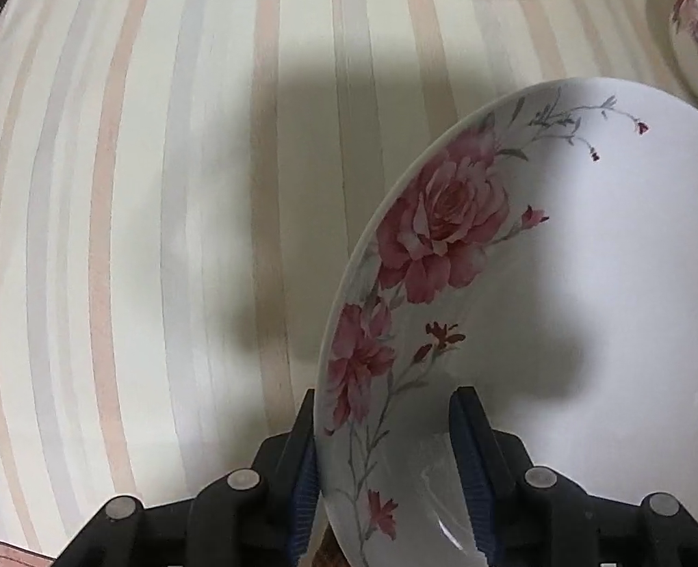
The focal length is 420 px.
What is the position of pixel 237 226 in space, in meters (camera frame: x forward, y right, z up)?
(0.170, -0.046, 0.023)

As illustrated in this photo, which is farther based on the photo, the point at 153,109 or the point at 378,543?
the point at 153,109

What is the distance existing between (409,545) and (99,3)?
1.038 feet

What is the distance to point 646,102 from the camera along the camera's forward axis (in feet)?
0.32

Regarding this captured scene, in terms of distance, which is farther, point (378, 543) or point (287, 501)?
point (378, 543)

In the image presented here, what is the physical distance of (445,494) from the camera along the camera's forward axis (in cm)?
11.5

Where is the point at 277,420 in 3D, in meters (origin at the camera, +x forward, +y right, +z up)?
(0.162, -0.030, -0.055)

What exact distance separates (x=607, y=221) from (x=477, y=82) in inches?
3.79

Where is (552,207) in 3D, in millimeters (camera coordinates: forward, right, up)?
(117, 62, 24)

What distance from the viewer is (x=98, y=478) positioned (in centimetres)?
16.0

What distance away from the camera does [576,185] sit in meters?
0.12

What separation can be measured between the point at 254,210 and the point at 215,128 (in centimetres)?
4.5

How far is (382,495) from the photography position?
0.10m

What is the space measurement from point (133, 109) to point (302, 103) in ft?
0.28

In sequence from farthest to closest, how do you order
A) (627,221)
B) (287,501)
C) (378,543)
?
(627,221), (378,543), (287,501)

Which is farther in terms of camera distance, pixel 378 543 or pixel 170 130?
pixel 170 130

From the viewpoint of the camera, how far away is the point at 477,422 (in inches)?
3.62

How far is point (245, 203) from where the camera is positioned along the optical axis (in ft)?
0.56

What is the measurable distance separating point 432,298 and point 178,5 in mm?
212

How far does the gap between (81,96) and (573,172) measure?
23.6 centimetres

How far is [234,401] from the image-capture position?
0.16m

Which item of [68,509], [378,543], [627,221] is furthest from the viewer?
[68,509]

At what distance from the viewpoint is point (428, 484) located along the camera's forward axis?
0.11 metres
